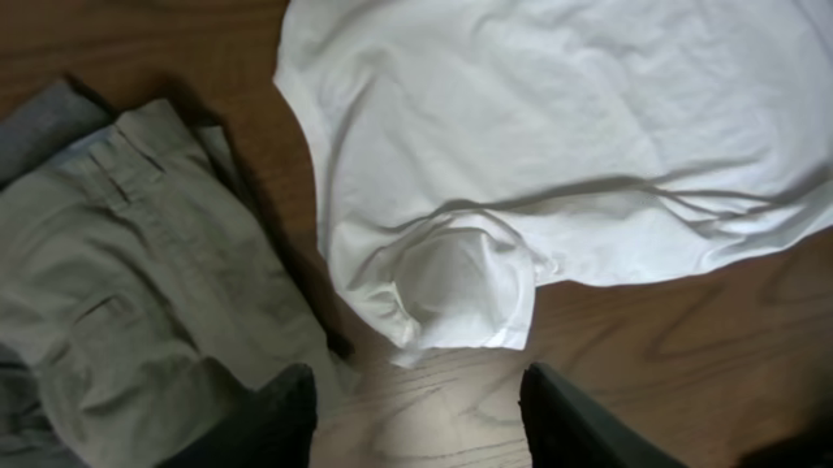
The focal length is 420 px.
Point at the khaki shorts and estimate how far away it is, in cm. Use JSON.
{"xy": [158, 319], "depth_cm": 30.4}
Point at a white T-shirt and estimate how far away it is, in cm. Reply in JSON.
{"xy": [579, 141], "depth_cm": 40.8}
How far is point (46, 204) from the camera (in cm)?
28.6
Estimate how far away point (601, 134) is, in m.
0.410
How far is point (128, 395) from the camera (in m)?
0.290
